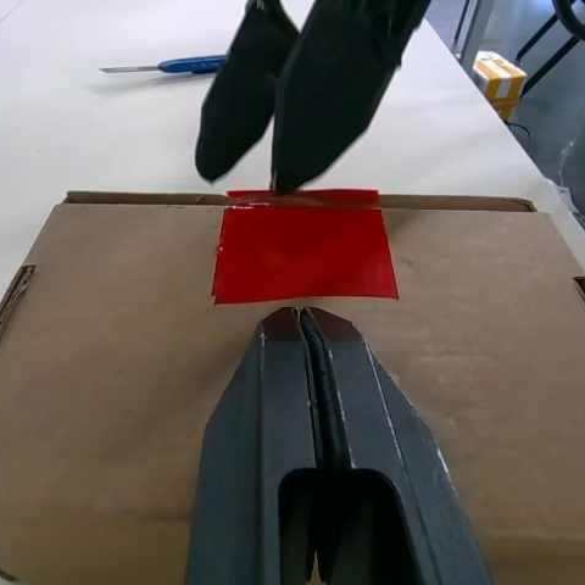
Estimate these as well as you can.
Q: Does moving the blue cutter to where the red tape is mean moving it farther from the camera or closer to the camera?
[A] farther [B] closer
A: B
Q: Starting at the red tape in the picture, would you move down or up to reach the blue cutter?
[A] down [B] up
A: B
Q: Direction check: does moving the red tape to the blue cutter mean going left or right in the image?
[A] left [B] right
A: A
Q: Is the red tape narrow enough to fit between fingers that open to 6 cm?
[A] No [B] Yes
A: B
